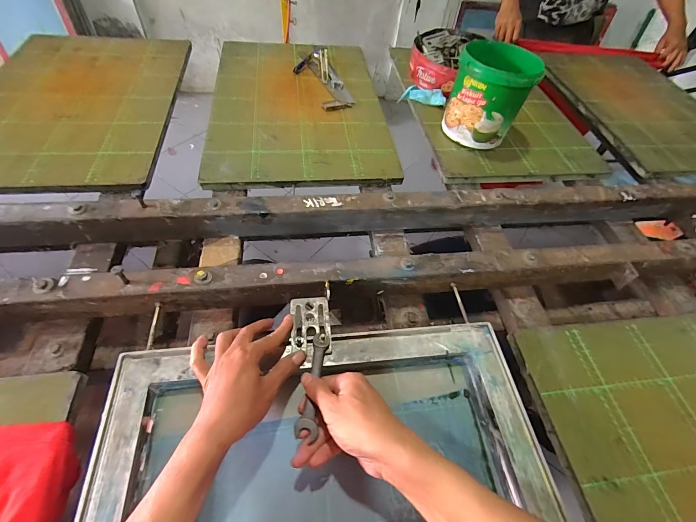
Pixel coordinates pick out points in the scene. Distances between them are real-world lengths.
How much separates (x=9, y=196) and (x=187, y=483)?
0.593m

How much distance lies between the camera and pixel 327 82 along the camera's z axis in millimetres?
857

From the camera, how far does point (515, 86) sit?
62.2cm

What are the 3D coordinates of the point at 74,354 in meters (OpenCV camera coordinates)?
(-0.369, 0.126, 0.449)

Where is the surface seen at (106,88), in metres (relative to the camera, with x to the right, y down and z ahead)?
(-0.582, -0.417, 0.802)

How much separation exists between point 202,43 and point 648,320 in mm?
2739

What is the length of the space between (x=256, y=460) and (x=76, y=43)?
111.5 cm

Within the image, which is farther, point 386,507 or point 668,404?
point 668,404

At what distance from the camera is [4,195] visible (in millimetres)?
554

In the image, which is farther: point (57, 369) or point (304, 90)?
point (304, 90)

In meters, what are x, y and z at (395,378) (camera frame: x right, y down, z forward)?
(0.062, 0.153, 0.435)

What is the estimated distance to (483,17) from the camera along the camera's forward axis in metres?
2.063

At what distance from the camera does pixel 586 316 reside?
1.902 ft

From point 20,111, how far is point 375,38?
215.3 centimetres

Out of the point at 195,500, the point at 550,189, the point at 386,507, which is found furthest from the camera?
the point at 550,189

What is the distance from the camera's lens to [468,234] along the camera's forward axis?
25.71 inches

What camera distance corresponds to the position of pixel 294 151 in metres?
0.693

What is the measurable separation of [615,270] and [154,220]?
0.748 metres

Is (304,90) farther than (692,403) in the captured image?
Yes

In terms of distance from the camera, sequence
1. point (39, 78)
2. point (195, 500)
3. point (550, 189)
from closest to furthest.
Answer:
point (195, 500) < point (550, 189) < point (39, 78)

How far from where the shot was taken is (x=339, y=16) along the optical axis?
2138 mm

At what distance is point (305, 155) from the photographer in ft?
2.258

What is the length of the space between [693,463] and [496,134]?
2.016 feet
